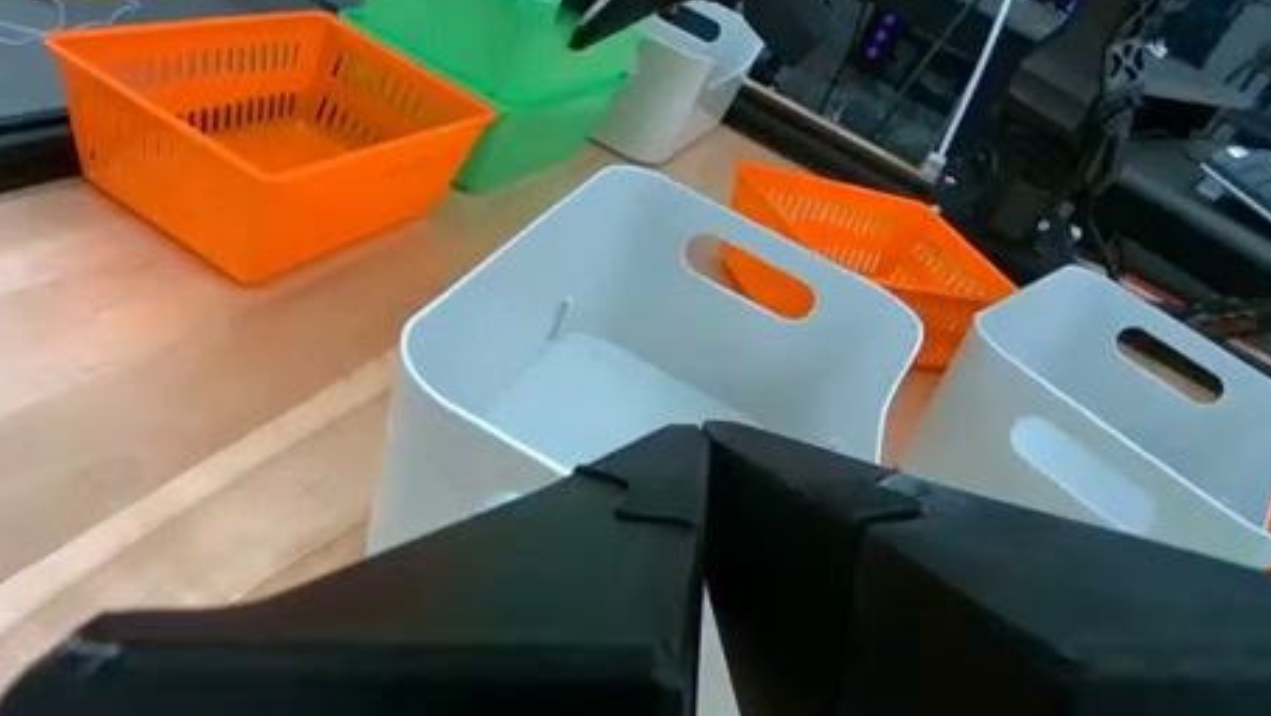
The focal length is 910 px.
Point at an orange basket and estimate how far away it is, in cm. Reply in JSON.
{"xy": [273, 136], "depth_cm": 46.1}
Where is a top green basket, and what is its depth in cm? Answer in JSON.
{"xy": [478, 26], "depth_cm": 46.6}
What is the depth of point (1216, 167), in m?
0.98
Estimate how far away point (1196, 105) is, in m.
1.12
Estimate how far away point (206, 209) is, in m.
0.35
